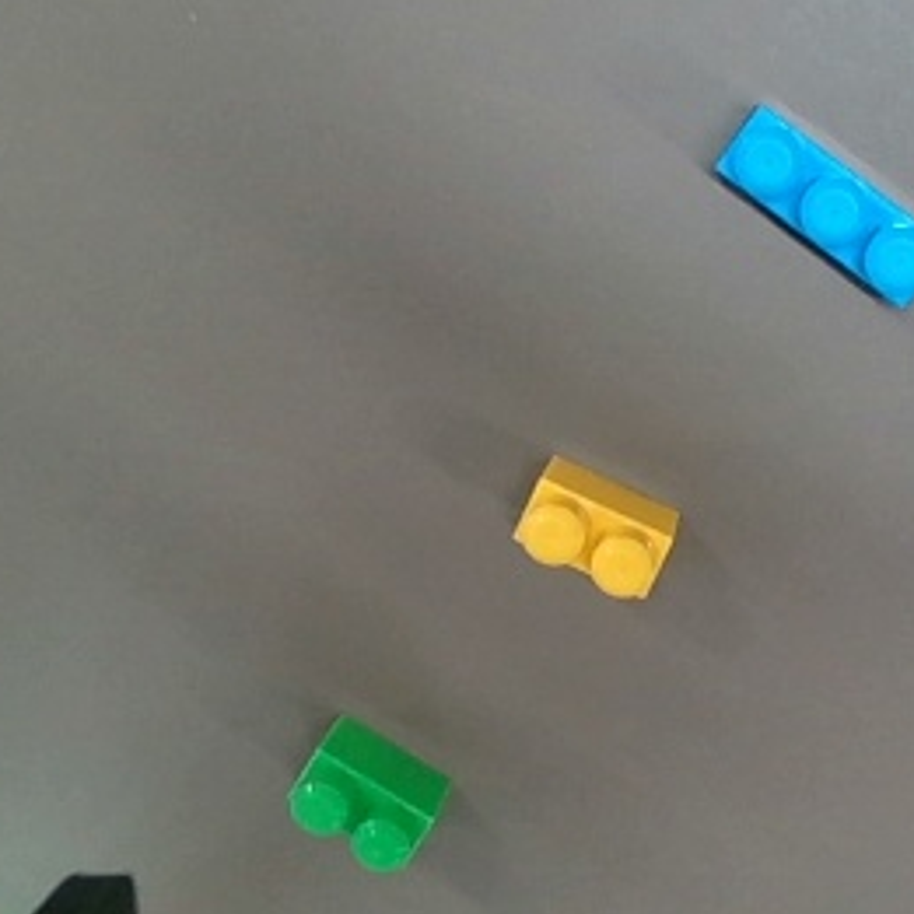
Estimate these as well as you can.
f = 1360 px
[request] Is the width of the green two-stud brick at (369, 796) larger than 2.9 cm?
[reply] Yes
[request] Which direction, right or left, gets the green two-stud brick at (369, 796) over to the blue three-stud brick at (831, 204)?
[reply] Right
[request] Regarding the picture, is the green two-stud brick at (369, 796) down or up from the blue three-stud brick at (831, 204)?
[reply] Down
